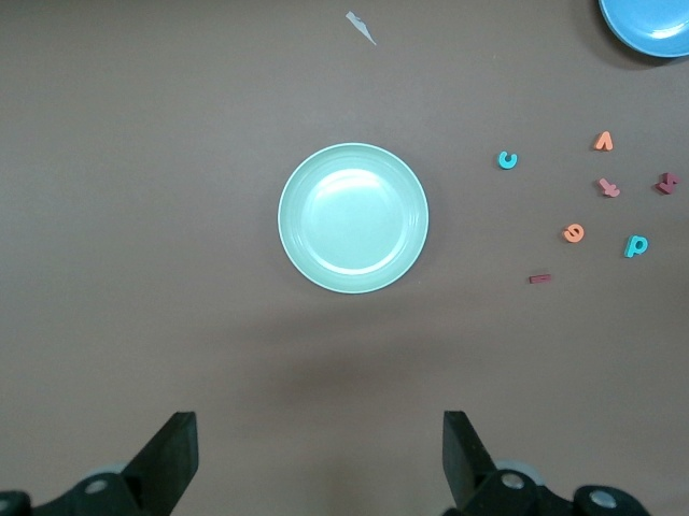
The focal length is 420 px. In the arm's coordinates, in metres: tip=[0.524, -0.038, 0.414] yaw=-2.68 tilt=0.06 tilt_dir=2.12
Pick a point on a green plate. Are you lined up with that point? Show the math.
Green plate: pixel (352, 212)
Where the gripper would land: (338, 263)
Offset right in the image ≈ 0.020 m
Offset up in the image ≈ 0.069 m
Image right, in the arm's axes = (cos(yaw), sin(yaw)) = (cos(-2.68), sin(-2.68)) = (-0.895, -0.445)
Image up, in the arm's axes = (-sin(yaw), cos(yaw)) = (0.445, -0.895)
Move = offset right * image right + offset up * image up = 0.020 * (-0.895, -0.445) + 0.069 * (0.445, -0.895) = (0.013, -0.071) m
New position = tip + move = (0.524, -0.038) + (0.013, -0.071) = (0.537, -0.109) m
Distance to move = sqrt(0.013^2 + (-0.071)^2) = 0.072 m
Lined up (within 0.02 m)? 0.072 >= 0.02, so no
